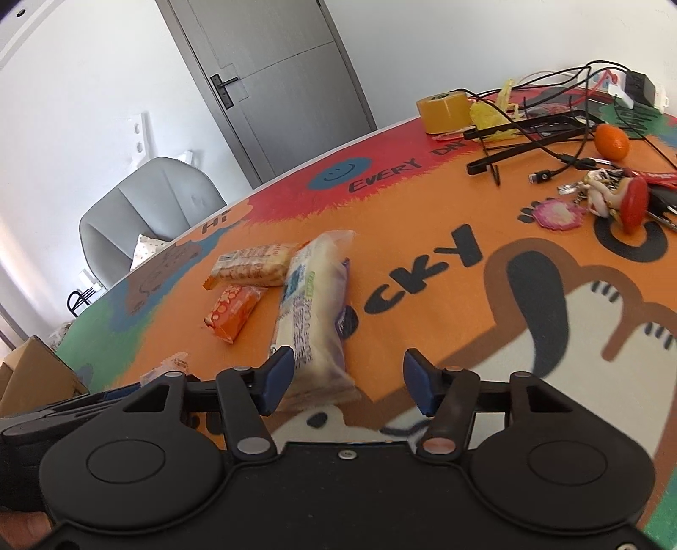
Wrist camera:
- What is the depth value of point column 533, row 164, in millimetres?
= 269
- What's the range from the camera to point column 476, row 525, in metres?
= 0.035
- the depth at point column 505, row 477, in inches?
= 1.7
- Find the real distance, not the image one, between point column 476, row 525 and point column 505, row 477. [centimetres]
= 1.2
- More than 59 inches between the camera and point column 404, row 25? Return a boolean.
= false
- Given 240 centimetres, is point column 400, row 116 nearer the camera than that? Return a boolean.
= true
